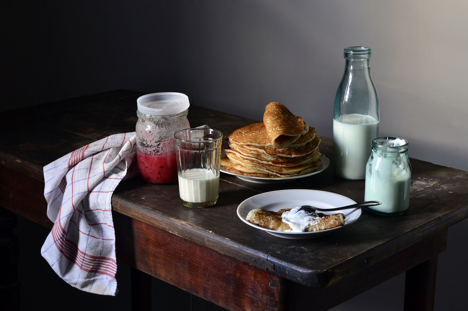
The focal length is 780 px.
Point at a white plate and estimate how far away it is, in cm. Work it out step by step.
Pixel: (298, 201)
Edges: (237, 208), (360, 210)
Apparent span = √((360 − 237)² + (210 − 208)²) = 123 px
Actual span ≈ 18.8 cm
Distance from the camera = focal length × actual span / apparent span = 780 × 18.8 / 123 = 119.2 cm
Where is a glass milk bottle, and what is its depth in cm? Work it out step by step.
Pixel: (355, 116)
Edges: (350, 179), (359, 46)
Apparent span = √((359 − 350)² + (179 − 46)²) = 133 px
Actual span ≈ 21.6 cm
Distance from the camera = focal length × actual span / apparent span = 780 × 21.6 / 133 = 126.7 cm
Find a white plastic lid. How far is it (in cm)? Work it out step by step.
Pixel: (163, 103)
Edges: (136, 104), (188, 102)
Apparent span = √((188 − 136)² + (104 − 102)²) = 52 px
Actual span ≈ 8.6 cm
Distance from the camera = focal length × actual span / apparent span = 780 × 8.6 / 52 = 129.0 cm
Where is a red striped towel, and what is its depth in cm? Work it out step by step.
Pixel: (87, 212)
Edges: (75, 286), (96, 142)
Apparent span = √((96 − 75)² + (286 − 142)²) = 146 px
Actual span ≈ 24.1 cm
Distance from the camera = focal length × actual span / apparent span = 780 × 24.1 / 146 = 128.8 cm
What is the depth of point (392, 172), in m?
1.136
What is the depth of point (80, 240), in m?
1.272
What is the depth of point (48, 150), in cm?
147.1
